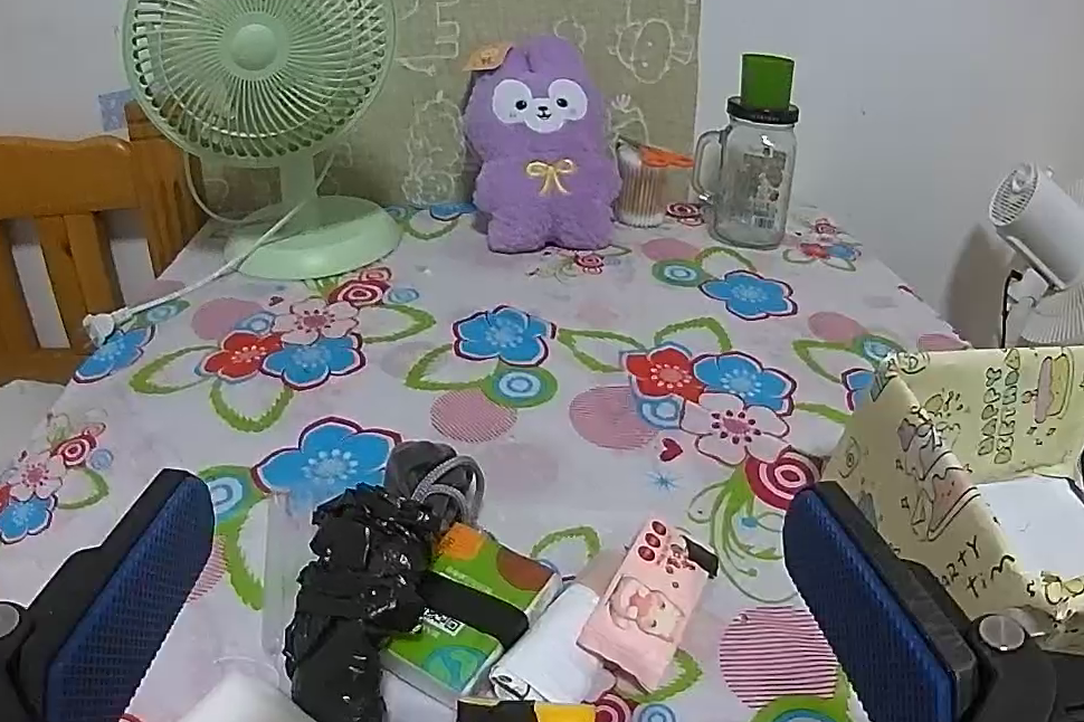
Q1. Suppose the purple plush toy stays put and the green fan gets nudged toward it. Seen from the camera, does the green fan slide left or right?
A1. Right

Q2. Imagine showing someone this image flipped left-to-right; which object would they see farther left, the green fan or the purple plush toy?
A2. The purple plush toy

